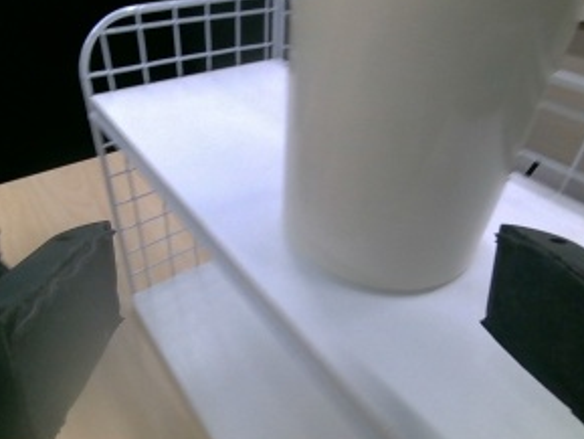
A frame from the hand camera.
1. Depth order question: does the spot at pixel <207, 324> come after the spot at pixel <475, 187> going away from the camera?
Yep
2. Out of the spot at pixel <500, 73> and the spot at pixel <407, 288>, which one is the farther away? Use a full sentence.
Of the spot at pixel <500, 73> and the spot at pixel <407, 288>, the more distant from the viewpoint is the spot at pixel <407, 288>.
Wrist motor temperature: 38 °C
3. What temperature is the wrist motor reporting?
The wrist motor is reporting 38 °C.
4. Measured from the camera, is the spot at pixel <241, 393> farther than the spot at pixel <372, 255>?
Yep
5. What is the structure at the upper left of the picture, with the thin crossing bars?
It is the wire grid side of a small shelf rack.
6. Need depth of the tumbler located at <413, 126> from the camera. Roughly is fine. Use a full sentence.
The camera sees the tumbler located at <413, 126> at a depth of 121 millimetres.
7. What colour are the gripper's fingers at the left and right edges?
The gripper's fingers are dark grey, almost black.
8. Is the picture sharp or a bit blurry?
A bit blurry
